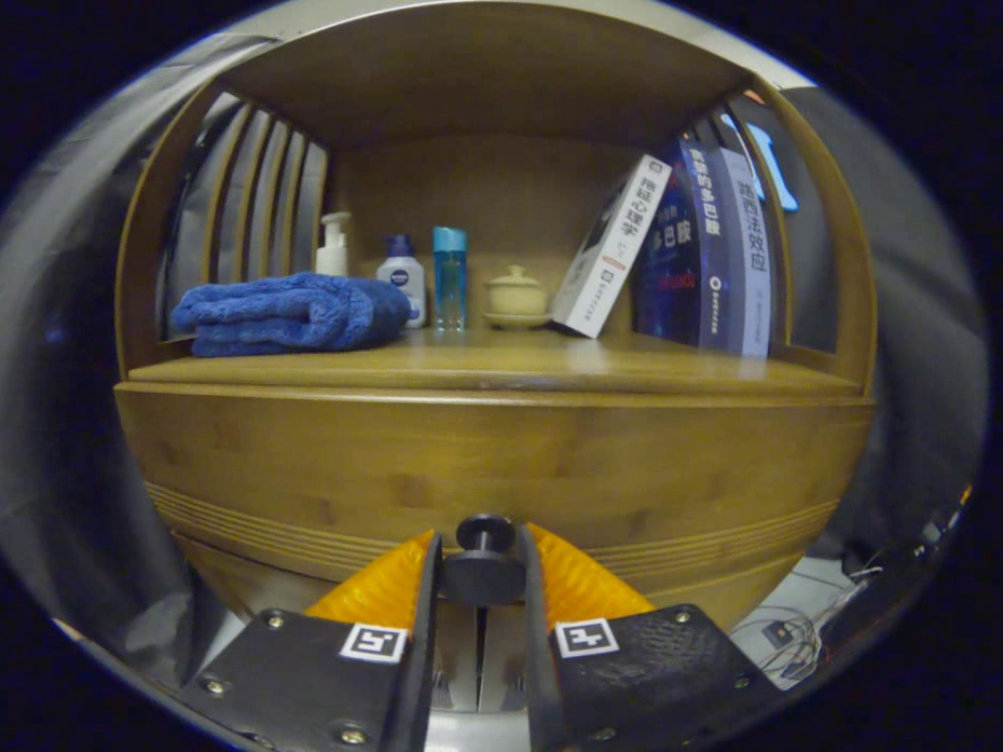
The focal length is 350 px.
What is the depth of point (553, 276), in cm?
46.0
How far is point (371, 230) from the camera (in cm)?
44.7
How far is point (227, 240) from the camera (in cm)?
24.9
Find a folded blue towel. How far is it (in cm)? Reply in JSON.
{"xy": [290, 314], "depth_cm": 20.0}
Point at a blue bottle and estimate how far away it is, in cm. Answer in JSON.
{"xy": [448, 277], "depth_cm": 38.4}
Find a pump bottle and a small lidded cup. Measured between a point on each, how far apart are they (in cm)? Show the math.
Pump bottle: pixel (333, 247), depth: about 38.4 cm
Small lidded cup: pixel (518, 292), depth: about 36.1 cm
Difference across the image: about 24.8 cm
Depth difference = 38.4 - 36.1 = 2.3 cm
Total distance = sqrt(difference across the image^2 + depth difference^2) = sqrt(24.8^2 + 2.3^2) = 24.9 cm
